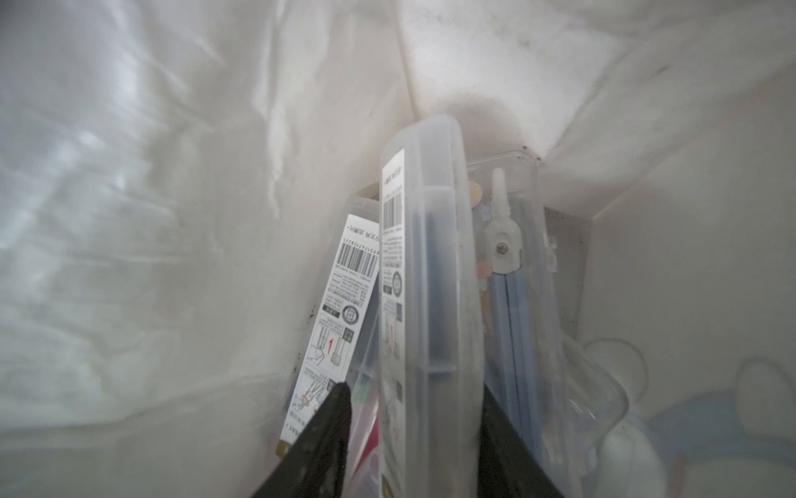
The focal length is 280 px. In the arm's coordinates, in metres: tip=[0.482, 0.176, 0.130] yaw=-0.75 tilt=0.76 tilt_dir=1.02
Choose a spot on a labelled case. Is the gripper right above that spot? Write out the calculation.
Labelled case: pixel (340, 301)
Going straight down, the gripper lands at: (405, 401)
Error right in the image ≈ -0.030 m
Error up in the image ≈ 0.032 m
Image right, in the arm's axes = (cos(yaw), sin(yaw)) = (cos(-0.75), sin(-0.75)) = (0.732, -0.682)
Image up, in the arm's axes = (-sin(yaw), cos(yaw)) = (0.682, 0.732)
Move = error right * image right + error up * image up = -0.030 * (0.732, -0.682) + 0.032 * (0.682, 0.732) = (0.000, 0.044) m
Target = tip + move = (0.482, 0.176) + (0.000, 0.044) = (0.482, 0.220) m
Length of the move = sqrt(0.000^2 + 0.044^2) = 0.044 m
Lined up (within 0.02 m)? 0.044 >= 0.02, so no
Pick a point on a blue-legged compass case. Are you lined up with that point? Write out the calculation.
Blue-legged compass case: pixel (513, 281)
Going straight down, the gripper lands at: (405, 401)
Error right in the image ≈ 0.037 m
Error up in the image ≈ 0.038 m
Image right, in the arm's axes = (cos(yaw), sin(yaw)) = (cos(-0.75), sin(-0.75)) = (0.732, -0.682)
Image up, in the arm's axes = (-sin(yaw), cos(yaw)) = (0.682, 0.732)
Move = error right * image right + error up * image up = 0.037 * (0.732, -0.682) + 0.038 * (0.682, 0.732) = (0.053, 0.003) m
Target = tip + move = (0.482, 0.176) + (0.053, 0.003) = (0.535, 0.179) m
Length of the move = sqrt(0.053^2 + 0.003^2) = 0.053 m
Lined up (within 0.02 m)? 0.053 >= 0.02, so no
